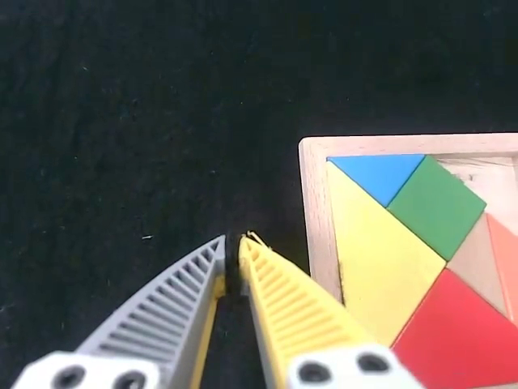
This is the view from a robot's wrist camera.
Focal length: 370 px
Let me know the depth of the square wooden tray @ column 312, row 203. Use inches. 6.9 inches
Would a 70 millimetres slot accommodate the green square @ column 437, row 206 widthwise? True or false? True
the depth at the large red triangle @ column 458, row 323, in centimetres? 16.4 centimetres
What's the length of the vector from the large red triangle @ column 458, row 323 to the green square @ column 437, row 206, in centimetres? 5.4 centimetres
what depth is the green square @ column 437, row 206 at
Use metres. 0.179 metres
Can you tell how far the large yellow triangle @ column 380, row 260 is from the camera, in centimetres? 17.0 centimetres
